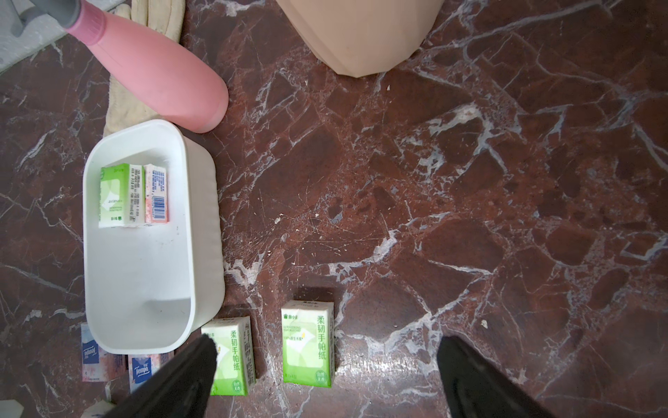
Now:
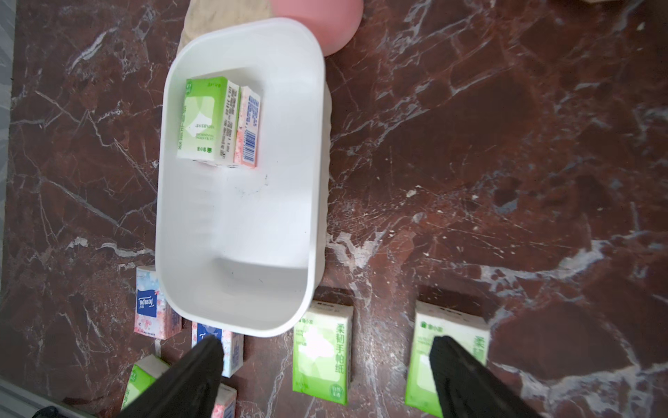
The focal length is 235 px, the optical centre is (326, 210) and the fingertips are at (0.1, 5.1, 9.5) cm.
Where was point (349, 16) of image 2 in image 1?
[211, 106]
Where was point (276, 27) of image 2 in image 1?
[155, 125]
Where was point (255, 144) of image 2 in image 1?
[164, 205]
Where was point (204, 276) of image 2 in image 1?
[136, 318]
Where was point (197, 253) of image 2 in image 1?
[129, 300]
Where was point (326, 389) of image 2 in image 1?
[229, 386]
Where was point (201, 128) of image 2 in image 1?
[112, 203]
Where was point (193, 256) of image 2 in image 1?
[127, 303]
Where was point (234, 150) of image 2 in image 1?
[144, 213]
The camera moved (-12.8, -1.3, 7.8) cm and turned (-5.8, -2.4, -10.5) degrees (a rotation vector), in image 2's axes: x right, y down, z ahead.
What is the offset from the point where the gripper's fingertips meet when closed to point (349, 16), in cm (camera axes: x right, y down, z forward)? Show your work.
Match in image 1: (211, 106)
Lens distortion: small
Without the rotation = (211, 106) rotated by (5.8, 2.4, 10.5) degrees = (241, 59)
Shift in x = 241 − 349 = -108 px
Pixels from centre = 241 − 326 = -85 px
Depth = (focal length × move right − pixels from centre × move ahead) / shift = (235 × (-12.8) − (-85) × 7.8) / (-108) = (-3008 − (-663)) / (-108) = -2345 / (-108) = 21.7 cm
Right of the camera ≈ 2.2 cm
Down from the camera ≈ -16.7 cm
From the fingertips = (right, down, depth) − fingertips = (2.2, -16.7, 21.7) − (0.1, 5.1, 9.5) = (2.1, -21.8, 12.2) cm
Would the fingertips close on that exact spot? no
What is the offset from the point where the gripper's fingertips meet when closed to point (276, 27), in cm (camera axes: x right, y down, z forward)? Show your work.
Match in image 1: (155, 125)
Lens distortion: small
Without the rotation = (155, 125) rotated by (5.8, 2.4, 10.5) degrees = (182, 70)
Shift in x = 182 − 276 = -94 px
Pixels from centre = 182 − 326 = -144 px
Depth = (focal length × move right − pixels from centre × move ahead) / shift = (235 × (-12.8) − (-144) × 7.8) / (-94) = (-3008 − (-1123.2)) / (-94) = -1884.8 / (-94) = 20.1 cm
Right of the camera ≈ -4.2 cm
Down from the camera ≈ -14.6 cm
From the fingertips = (right, down, depth) − fingertips = (-4.2, -14.6, 20.1) − (0.1, 5.1, 9.5) = (-4.3, -19.7, 10.6) cm
Would the fingertips close on that exact spot? no
